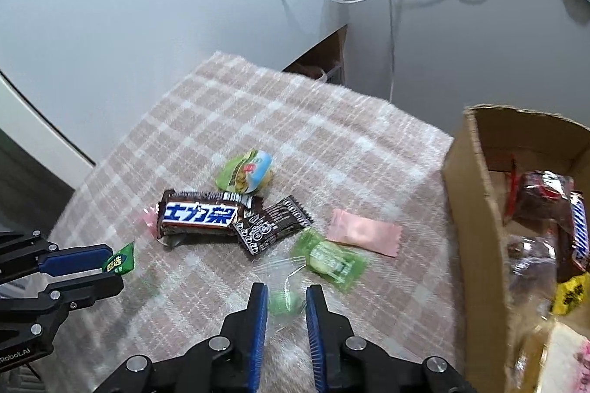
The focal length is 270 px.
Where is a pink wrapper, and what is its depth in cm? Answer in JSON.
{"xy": [379, 237], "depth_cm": 16.6}
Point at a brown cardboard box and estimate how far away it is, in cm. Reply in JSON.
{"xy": [464, 172], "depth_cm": 13.1}
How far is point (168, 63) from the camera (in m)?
0.285
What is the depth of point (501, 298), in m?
0.086
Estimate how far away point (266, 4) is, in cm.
33.4
